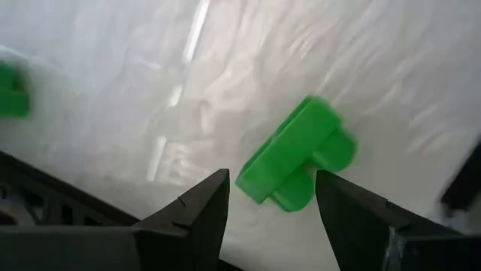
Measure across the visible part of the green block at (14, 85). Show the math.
Physical span ≈ 3.5 cm
Edge pixels: (14, 68), (14, 116)
Span in the image = 116 − 68 = 48 px
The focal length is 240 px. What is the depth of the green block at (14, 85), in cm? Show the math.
Distance = focal length × physical span ÷ span in the image = 240 × 3.5 ÷ 48 = 17.5 cm
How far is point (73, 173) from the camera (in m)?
0.190
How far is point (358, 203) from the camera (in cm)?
7.0
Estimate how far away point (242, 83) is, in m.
0.157
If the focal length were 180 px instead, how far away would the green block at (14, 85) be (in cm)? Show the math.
Distance = focal length × physical span ÷ span in the image = 180 × 3.5 ÷ 48 = 13.1 cm
